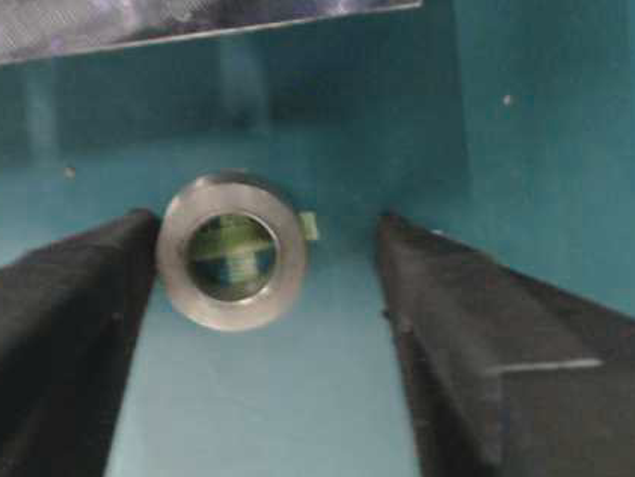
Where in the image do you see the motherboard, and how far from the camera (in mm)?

I don't see any motherboard in this image.

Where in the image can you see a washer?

[233, 251]

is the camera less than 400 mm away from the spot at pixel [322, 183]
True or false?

True

